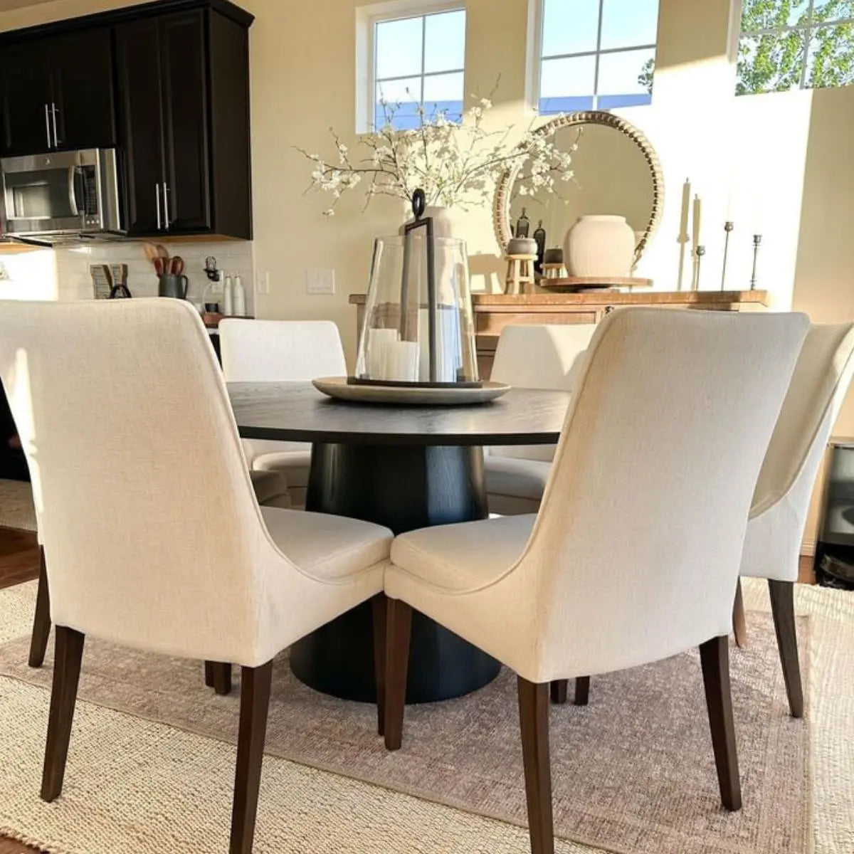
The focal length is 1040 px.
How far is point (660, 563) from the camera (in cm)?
190.1
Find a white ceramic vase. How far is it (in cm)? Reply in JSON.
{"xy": [601, 247], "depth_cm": 327.6}
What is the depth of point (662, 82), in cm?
332.3
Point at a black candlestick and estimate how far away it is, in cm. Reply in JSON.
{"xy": [726, 252], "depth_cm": 330.8}
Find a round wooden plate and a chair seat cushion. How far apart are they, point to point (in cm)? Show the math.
Round wooden plate: at (407, 393), depth ≈ 222.4 cm
Chair seat cushion: at (460, 552), depth ≈ 203.9 cm
Difference in the image plane ≈ 33.4 cm
Depth difference = 222.4 − 203.9 = 18.5 cm
Straight-line distance = √(difference in the image plane² + depth difference²) = √(33.4² + 18.5²) = 38.2 cm
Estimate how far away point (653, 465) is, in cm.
184.3
